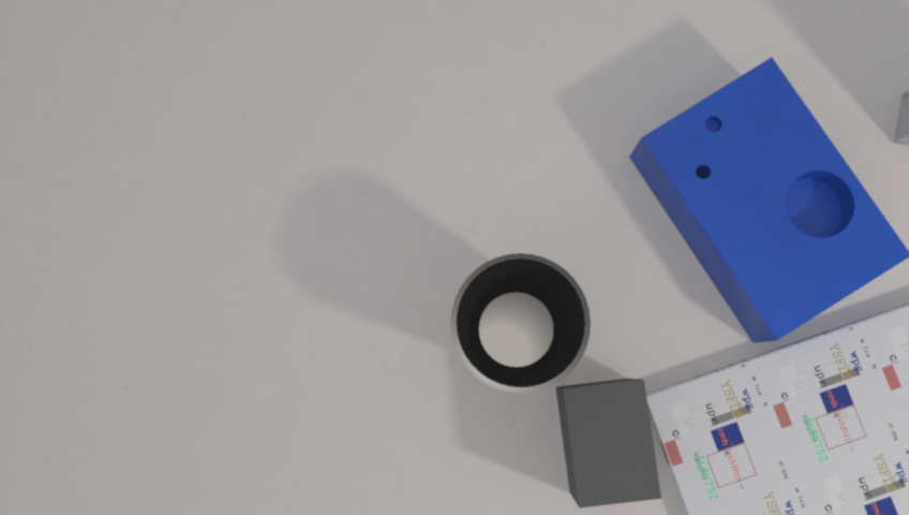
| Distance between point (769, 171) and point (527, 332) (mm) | 177 |
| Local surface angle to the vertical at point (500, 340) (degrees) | 90 |
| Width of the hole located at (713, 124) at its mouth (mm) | 10 |
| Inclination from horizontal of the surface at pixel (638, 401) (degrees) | 0 |
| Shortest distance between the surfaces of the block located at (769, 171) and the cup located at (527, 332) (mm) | 90 |
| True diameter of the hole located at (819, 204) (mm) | 41 |
